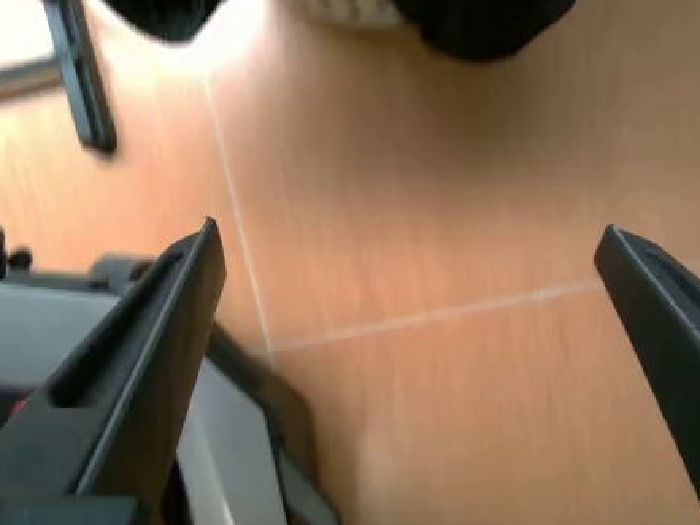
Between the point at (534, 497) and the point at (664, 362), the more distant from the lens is the point at (534, 497).
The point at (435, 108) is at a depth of 64 centimetres.
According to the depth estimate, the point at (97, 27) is 66 centimetres from the camera.
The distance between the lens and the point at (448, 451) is 68 centimetres.
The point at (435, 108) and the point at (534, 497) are 53 centimetres apart.
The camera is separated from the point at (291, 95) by 65 centimetres.
